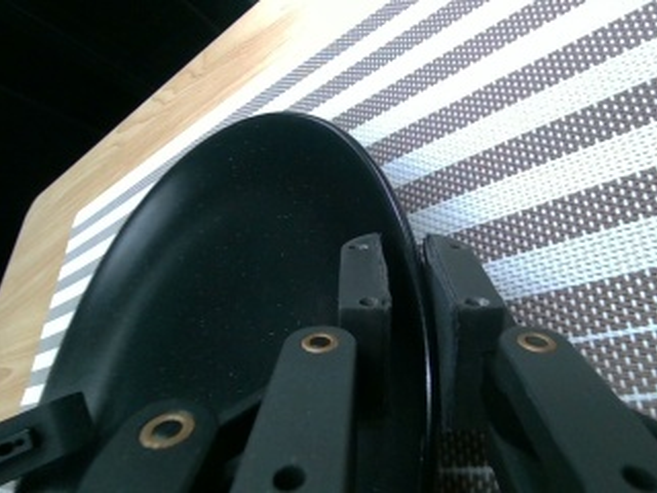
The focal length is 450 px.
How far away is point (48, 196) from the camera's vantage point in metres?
0.479

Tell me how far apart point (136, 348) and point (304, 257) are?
11.4cm

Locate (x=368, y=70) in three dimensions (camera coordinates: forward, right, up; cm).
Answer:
(17.8, 1.6, 7.0)

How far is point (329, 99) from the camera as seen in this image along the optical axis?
190mm

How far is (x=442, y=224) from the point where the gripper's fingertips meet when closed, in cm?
2.7

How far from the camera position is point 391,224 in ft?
0.328

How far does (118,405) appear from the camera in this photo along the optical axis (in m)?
0.207

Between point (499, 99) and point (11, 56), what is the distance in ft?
4.180

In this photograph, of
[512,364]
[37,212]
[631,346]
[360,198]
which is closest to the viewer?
[512,364]

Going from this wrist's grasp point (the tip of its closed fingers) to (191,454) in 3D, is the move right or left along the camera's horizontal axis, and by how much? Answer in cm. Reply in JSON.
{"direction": "left", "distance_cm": 3.4}

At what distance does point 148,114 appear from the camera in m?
0.347

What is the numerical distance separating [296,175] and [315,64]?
73 mm

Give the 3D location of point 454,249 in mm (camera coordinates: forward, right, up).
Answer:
(89, 26, -1)

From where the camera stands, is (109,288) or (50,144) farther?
(50,144)

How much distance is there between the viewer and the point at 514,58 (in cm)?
13.0

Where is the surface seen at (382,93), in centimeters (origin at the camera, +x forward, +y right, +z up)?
(16.7, 2.1, 5.8)

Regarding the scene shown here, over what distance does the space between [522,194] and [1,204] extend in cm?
126.0

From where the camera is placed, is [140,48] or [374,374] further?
[140,48]

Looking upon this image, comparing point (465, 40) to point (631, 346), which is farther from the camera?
point (465, 40)

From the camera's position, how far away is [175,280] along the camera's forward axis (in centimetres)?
21.1

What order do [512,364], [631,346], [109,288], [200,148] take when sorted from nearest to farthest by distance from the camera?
[512,364] → [631,346] → [200,148] → [109,288]

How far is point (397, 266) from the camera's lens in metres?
0.095

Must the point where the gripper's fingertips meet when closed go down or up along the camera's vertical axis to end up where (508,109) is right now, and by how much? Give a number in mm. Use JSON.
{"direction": "up", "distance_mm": 46}

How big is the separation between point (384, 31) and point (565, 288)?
13.0cm

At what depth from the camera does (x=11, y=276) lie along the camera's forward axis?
471 millimetres

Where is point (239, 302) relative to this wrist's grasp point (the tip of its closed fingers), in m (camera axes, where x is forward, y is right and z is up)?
(0.063, -0.052, -0.015)
